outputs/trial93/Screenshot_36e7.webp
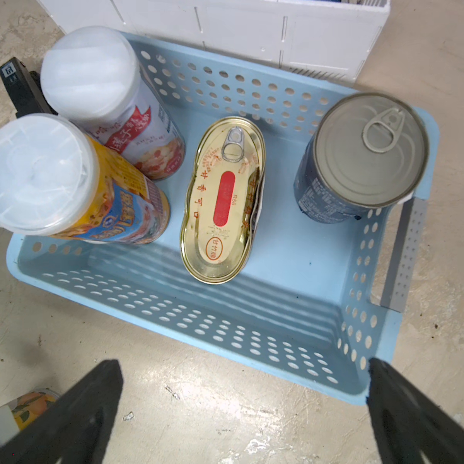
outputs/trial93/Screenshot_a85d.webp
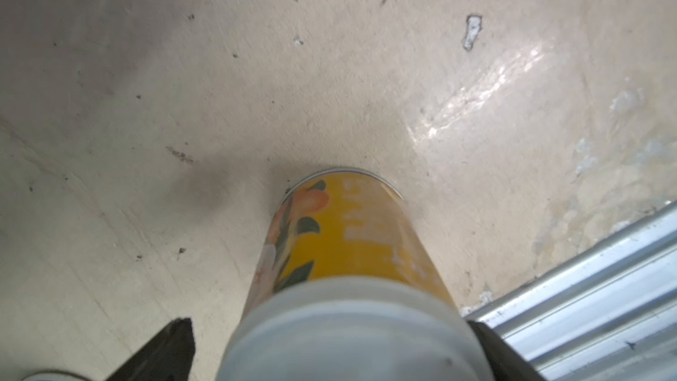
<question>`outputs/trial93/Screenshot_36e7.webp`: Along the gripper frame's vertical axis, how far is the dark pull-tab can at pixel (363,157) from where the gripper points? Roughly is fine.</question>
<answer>Measured in the wrist cam image, the dark pull-tab can at pixel (363,157)'s vertical distance from the end effector's aim line is 0.05 meters up.</answer>
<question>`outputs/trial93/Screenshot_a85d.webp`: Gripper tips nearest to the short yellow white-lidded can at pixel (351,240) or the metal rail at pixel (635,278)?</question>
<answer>The fingertips lie closer to one of the short yellow white-lidded can at pixel (351,240) and the metal rail at pixel (635,278): the short yellow white-lidded can.</answer>
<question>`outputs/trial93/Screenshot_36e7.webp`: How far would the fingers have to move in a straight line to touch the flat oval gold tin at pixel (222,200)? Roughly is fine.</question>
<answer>The flat oval gold tin at pixel (222,200) is located 0.17 meters from the end effector's fingertips.</answer>
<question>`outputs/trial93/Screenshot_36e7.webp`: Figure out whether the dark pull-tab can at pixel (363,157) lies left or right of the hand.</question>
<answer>To center on the dark pull-tab can at pixel (363,157), the arm must translate right.</answer>
